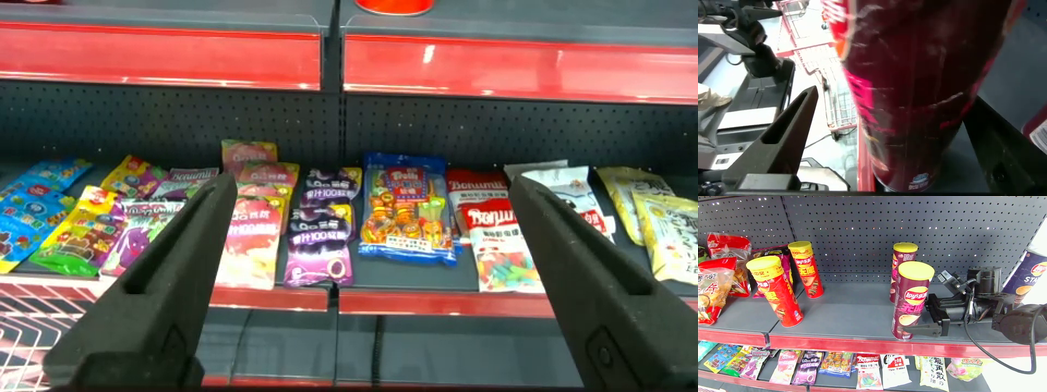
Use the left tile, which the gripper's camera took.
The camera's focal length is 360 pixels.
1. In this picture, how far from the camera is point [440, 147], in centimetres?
I'd estimate 71.2 cm.
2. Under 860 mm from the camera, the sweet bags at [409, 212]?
yes
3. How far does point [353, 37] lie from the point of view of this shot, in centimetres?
Approximately 26.3 cm.
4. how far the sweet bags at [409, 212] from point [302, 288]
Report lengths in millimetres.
roughly 219 mm
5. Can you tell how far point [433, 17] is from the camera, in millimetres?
It's about 284 mm away.
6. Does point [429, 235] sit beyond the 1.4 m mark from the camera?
no
